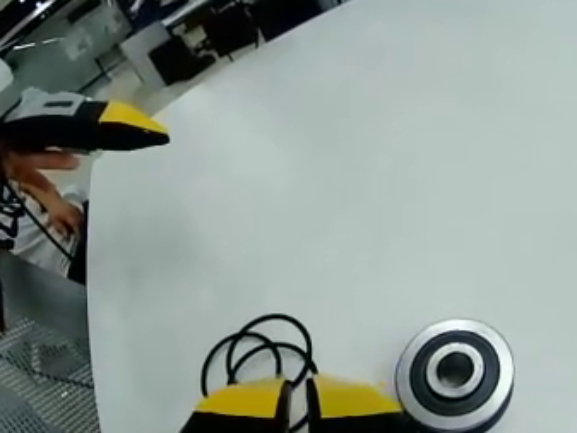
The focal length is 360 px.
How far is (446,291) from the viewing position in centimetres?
14.5

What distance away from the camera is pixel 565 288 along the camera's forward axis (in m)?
0.118

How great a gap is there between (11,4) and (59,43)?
3.651 ft

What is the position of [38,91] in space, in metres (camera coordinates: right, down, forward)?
(-0.186, -0.092, 0.212)

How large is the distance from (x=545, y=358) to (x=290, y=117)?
0.271 meters

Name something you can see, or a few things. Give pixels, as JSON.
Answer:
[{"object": "rings", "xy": [255, 351]}]

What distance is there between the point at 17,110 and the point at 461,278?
28.9cm

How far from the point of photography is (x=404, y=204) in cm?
19.0

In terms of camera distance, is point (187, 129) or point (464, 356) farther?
point (187, 129)

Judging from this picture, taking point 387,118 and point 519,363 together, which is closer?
point 519,363

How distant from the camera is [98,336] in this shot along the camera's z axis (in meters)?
0.217

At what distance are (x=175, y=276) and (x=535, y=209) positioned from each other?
0.215 meters

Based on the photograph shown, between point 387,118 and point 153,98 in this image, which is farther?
point 153,98

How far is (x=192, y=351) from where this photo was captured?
17.9 centimetres

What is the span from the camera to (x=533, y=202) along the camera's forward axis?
153 millimetres

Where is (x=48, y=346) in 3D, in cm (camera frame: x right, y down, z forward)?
(-16.9, 9.4, 20.4)

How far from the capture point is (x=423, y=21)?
1.185ft

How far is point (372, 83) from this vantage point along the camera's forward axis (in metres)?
0.300
